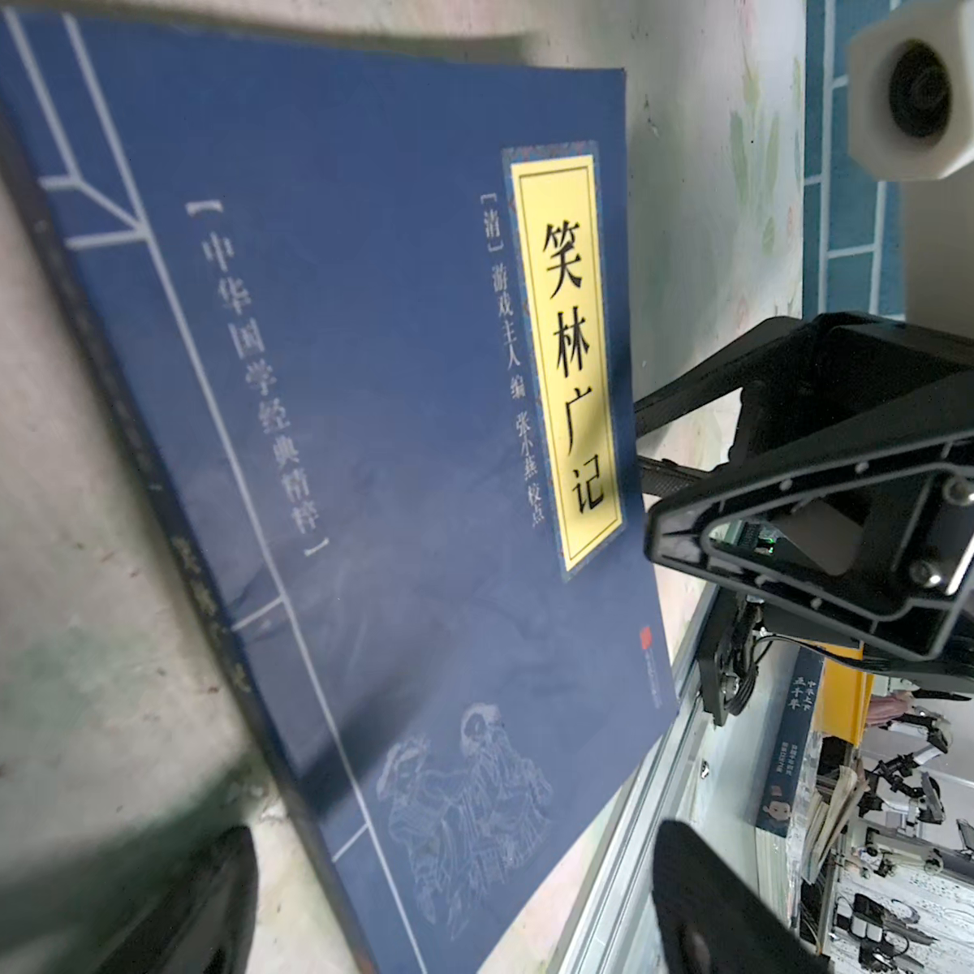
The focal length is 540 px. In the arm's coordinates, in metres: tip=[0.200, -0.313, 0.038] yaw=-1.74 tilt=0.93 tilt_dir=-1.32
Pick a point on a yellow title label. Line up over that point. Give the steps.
Yellow title label: pixel (551, 184)
Where the gripper would land: (379, 810)
Error right in the image ~ 0.042 m
Error up in the image ~ 0.115 m
Image right, in the arm's axes = (cos(yaw), sin(yaw)) = (cos(-1.74), sin(-1.74)) = (-0.168, -0.986)
Image up, in the arm's axes = (-sin(yaw), cos(yaw)) = (0.986, -0.168)
Move = error right * image right + error up * image up = 0.042 * (-0.168, -0.986) + 0.115 * (0.986, -0.168) = (0.106, -0.061) m
Target = tip + move = (0.200, -0.313) + (0.106, -0.061) = (0.306, -0.374) m
Length of the move = sqrt(0.106**2 + (-0.061)**2) = 0.122 m
Lined up before moving (within 0.02 m)? 0.122 >= 0.02, so no
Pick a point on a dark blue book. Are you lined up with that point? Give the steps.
Dark blue book: pixel (329, 234)
Where the gripper would land: (379, 810)
Error right in the image ~ -0.011 m
Error up in the image ~ 0.093 m
Image right, in the arm's axes = (cos(yaw), sin(yaw)) = (cos(-1.74), sin(-1.74)) = (-0.168, -0.986)
Image up, in the arm's axes = (-sin(yaw), cos(yaw)) = (0.986, -0.168)
Move = error right * image right + error up * image up = -0.011 * (-0.168, -0.986) + 0.093 * (0.986, -0.168) = (0.094, -0.005) m
Target = tip + move = (0.200, -0.313) + (0.094, -0.005) = (0.294, -0.318) m
Length of the move = sqrt(0.094**2 + (-0.005)**2) = 0.094 m
Lined up (within 0.02 m)? 0.094 >= 0.02, so no
